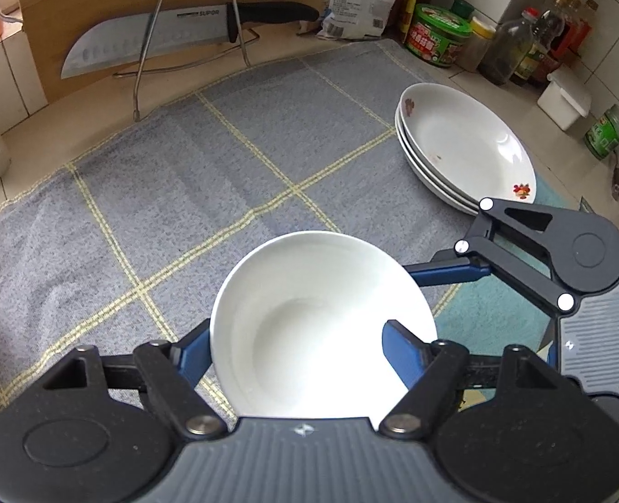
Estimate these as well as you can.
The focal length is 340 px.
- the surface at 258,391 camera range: 0.14 m
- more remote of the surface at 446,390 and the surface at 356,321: the surface at 356,321
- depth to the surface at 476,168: 0.34 m
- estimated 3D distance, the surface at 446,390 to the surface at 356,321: 0.10 m
